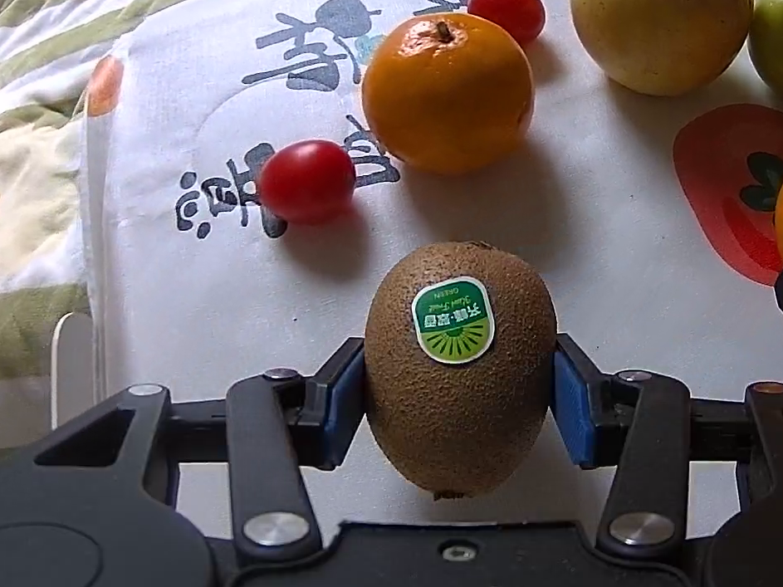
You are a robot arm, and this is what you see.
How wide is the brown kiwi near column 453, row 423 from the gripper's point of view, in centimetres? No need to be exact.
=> Roughly 4 cm.
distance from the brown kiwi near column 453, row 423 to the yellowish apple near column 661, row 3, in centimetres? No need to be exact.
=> It comes to 15 cm.
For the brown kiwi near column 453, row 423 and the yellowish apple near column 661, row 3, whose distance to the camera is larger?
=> The yellowish apple is the more distant one.
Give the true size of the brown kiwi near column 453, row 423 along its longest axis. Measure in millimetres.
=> I'd put the brown kiwi near column 453, row 423 at 59 mm.
